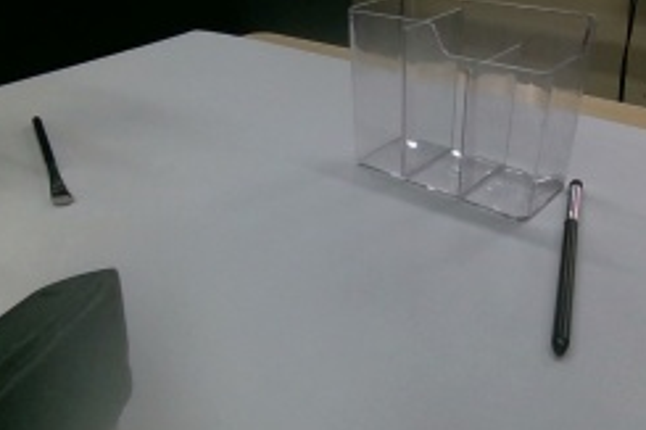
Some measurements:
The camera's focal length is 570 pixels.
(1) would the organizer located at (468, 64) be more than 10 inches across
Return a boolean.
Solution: false
